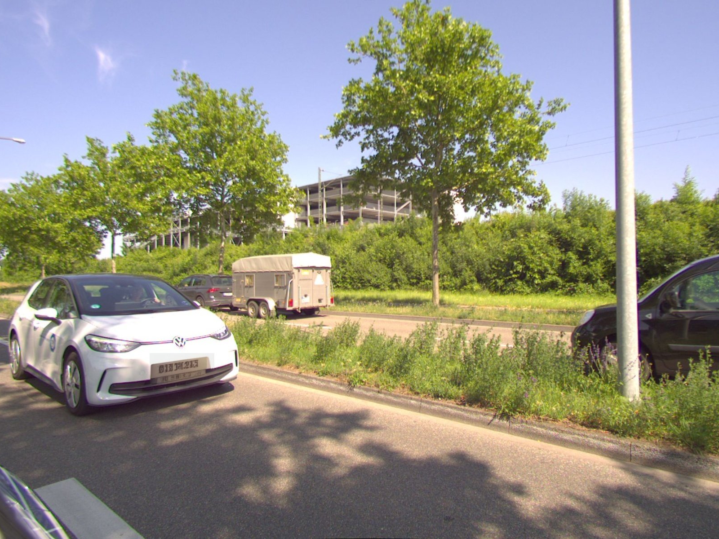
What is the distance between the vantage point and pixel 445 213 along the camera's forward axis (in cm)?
1949

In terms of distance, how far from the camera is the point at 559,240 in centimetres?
2674

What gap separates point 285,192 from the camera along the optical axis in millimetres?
25724

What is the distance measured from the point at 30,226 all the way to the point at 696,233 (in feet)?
175

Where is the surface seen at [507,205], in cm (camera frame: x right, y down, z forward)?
(582, -243, 1744)

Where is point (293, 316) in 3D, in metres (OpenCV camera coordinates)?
(-2.16, 1.51, 14.79)

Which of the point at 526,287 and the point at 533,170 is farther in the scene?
the point at 526,287

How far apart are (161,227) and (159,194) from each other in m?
18.4

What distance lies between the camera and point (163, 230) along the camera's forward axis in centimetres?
3802

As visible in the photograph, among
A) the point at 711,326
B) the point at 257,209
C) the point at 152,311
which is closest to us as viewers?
the point at 711,326

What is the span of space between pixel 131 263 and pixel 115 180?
145 feet

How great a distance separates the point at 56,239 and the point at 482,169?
45.3m

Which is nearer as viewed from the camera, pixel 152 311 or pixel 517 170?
pixel 152 311

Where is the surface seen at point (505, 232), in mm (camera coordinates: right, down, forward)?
(10264, -2540, 31218)

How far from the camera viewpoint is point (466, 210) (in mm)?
19924

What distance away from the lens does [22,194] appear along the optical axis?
44922mm

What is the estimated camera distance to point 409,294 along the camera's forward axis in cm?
2660

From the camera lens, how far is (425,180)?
1667 centimetres

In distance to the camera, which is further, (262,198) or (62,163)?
(62,163)

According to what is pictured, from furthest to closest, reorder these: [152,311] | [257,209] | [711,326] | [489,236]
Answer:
[489,236]
[257,209]
[152,311]
[711,326]

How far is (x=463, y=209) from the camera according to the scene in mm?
19892

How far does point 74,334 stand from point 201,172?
23280 mm

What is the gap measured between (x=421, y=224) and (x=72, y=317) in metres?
33.5
